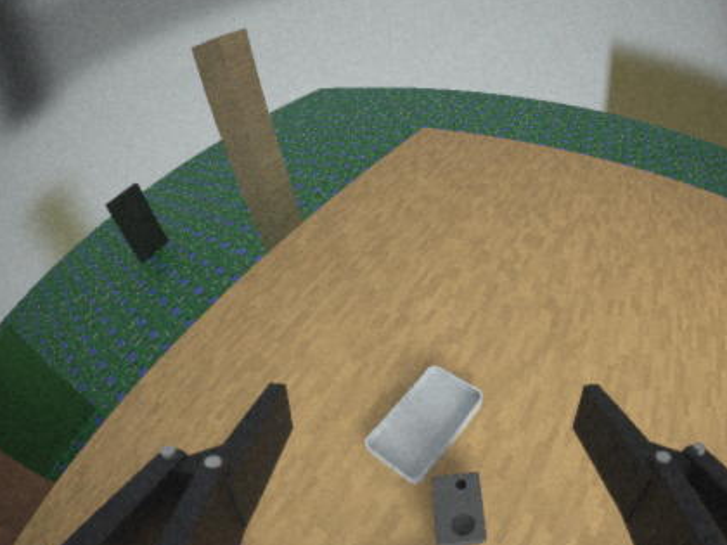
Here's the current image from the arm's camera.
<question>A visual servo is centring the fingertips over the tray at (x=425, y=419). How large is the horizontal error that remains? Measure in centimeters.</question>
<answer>11.1 cm.</answer>
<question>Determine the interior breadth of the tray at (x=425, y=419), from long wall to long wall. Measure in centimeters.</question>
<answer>7.2 cm.</answer>
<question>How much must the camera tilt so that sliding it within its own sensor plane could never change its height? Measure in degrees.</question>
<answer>49 deg.</answer>
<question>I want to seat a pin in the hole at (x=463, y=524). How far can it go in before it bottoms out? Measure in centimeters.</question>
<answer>0.7 cm.</answer>
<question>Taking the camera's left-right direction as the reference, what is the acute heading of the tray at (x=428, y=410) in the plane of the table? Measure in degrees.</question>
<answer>46 deg.</answer>
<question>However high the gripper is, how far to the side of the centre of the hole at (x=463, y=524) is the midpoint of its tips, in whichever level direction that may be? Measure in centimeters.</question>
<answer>2.2 cm.</answer>
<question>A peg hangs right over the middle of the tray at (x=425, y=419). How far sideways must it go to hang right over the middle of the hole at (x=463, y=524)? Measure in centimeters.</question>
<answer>13.0 cm.</answer>
